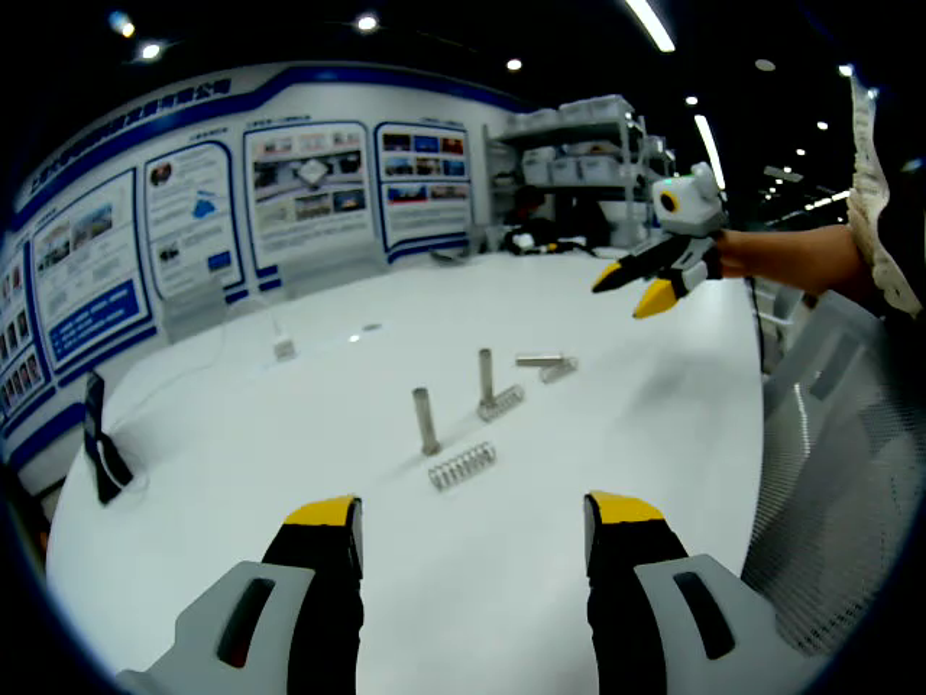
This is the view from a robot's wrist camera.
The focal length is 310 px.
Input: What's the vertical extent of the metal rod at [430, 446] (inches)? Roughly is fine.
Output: ~2 inches.
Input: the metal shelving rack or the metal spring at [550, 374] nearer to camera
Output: The metal spring.
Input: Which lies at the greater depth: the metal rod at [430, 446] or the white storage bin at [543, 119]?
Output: The white storage bin.
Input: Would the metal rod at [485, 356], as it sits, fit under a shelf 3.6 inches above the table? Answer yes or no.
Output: Yes.
